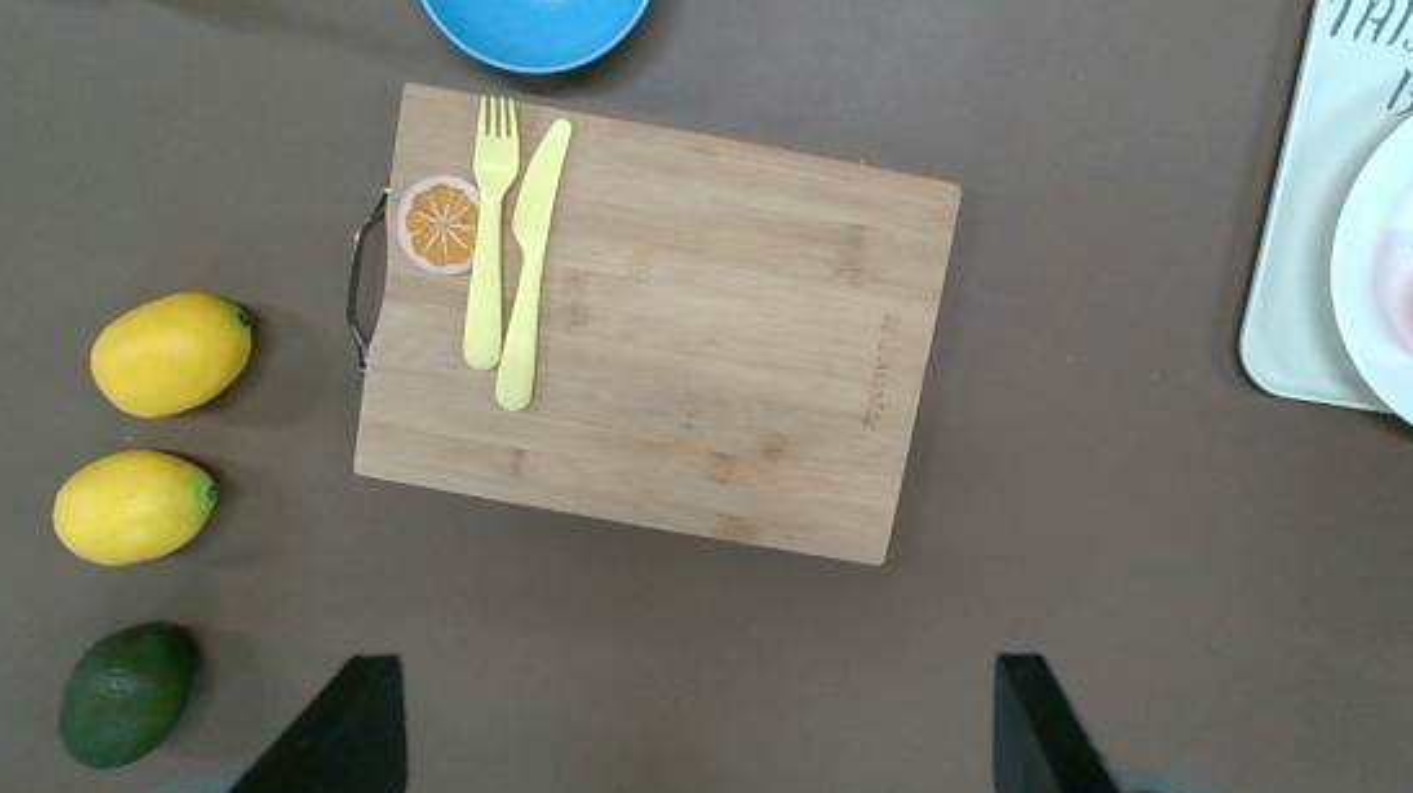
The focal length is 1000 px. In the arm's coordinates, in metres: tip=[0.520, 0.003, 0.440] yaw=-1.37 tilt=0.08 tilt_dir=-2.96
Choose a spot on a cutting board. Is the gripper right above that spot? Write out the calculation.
Cutting board: at (742, 293)
Going straight down, the gripper lands at: (748, 283)
Gap right in the image ≈ -0.004 m
Gap up in the image ≈ -0.006 m
Image right, in the arm's axes = (cos(yaw), sin(yaw)) = (cos(-1.37), sin(-1.37)) = (0.199, -0.980)
Image up, in the arm's axes = (-sin(yaw), cos(yaw)) = (0.980, 0.199)
Move = gap right · image right + gap up · image up = -0.004 · (0.199, -0.980) + (-0.006) · (0.980, 0.199) = (-0.007, 0.003) m
Goal = tip + move = (0.520, 0.003) + (-0.007, 0.003) = (0.513, 0.006) m
Length of the move = √((-0.007)² + 0.003²) = 0.008 m
Lined up (within 0.02 m)? 0.008 < 0.02, so yes
